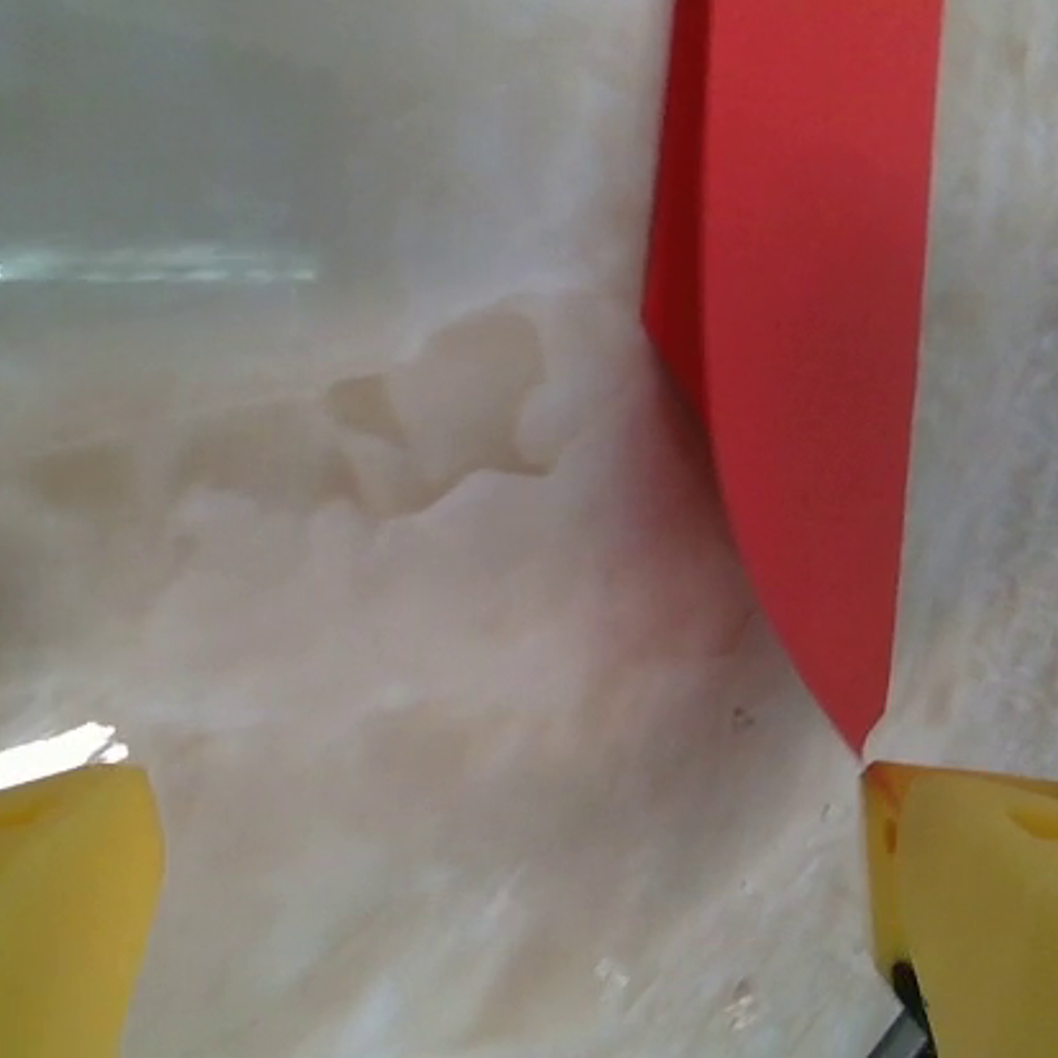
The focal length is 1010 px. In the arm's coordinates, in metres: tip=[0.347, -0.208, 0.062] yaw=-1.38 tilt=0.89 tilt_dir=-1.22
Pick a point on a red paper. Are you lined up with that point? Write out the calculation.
Red paper: pixel (785, 270)
Going straight down, the gripper lands at: (235, 655)
Error right in the picture ≈ 0.121 m
Error up in the picture ≈ 0.034 m
Picture right, in the arm's axes = (cos(yaw), sin(yaw)) = (cos(-1.38), sin(-1.38)) = (0.190, -0.982)
Picture up, in the arm's axes = (-sin(yaw), cos(yaw)) = (0.982, 0.190)
Move = error right * picture right + error up * picture up = 0.121 * (0.190, -0.982) + 0.034 * (0.982, 0.190) = (0.056, -0.112) m
Goal = tip + move = (0.347, -0.208) + (0.056, -0.112) = (0.403, -0.320) m
Distance to move = sqrt(0.056^2 + (-0.112)^2) = 0.125 m
Lined up (within 0.02 m)? 0.125 >= 0.02, so no
